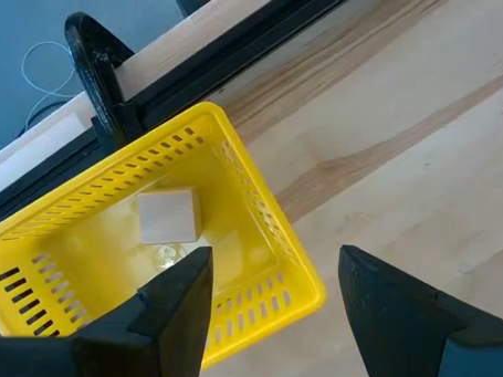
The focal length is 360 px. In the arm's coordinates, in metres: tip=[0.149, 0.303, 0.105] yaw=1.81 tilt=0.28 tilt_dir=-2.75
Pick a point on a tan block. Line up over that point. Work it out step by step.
Tan block: at (166, 216)
Where the gripper would land: (275, 232)
Error right in the picture ≈ -0.058 m
Error up in the picture ≈ 0.005 m
Picture right, in the arm's axes = (cos(yaw), sin(yaw)) = (cos(1.81), sin(1.81)) = (-0.237, 0.972)
Picture up, in the arm's axes = (-sin(yaw), cos(yaw)) = (-0.972, -0.237)
Move = error right · picture right + error up · picture up = -0.058 · (-0.237, 0.972) + 0.005 · (-0.972, -0.237) = (0.009, -0.058) m
New position = tip + move = (0.149, 0.303) + (0.009, -0.058) = (0.158, 0.245) m
Distance to move = √(0.009² + (-0.058)²) = 0.059 m
Lined up before the move (within 0.02 m)? 0.059 ≥ 0.02, so no
